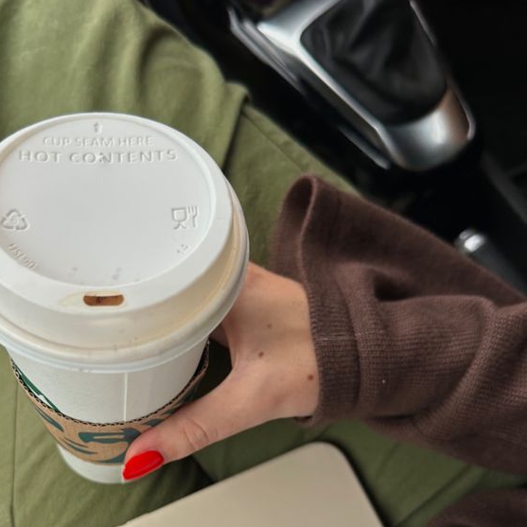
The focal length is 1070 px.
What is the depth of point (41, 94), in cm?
47.8
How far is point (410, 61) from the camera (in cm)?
60.5
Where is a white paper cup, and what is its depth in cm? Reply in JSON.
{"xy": [99, 263], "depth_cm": 33.6}
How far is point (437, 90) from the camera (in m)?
0.600
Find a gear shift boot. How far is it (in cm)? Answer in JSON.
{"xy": [379, 43], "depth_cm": 59.6}
